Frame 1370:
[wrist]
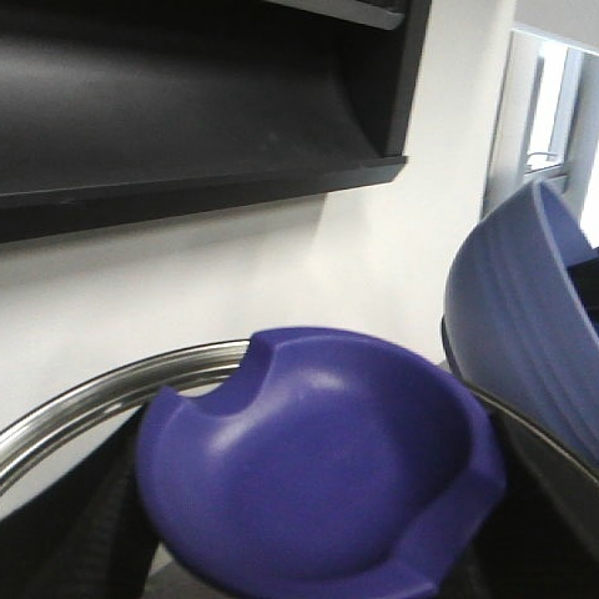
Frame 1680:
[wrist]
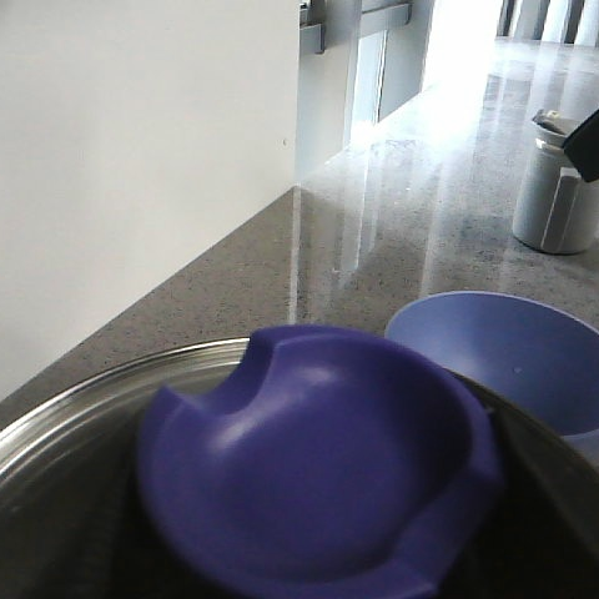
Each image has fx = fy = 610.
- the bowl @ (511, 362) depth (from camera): 0.45 meters.
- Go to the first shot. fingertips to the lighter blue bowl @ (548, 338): 0.16 meters.
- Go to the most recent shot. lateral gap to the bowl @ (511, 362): 0.14 meters to the right.
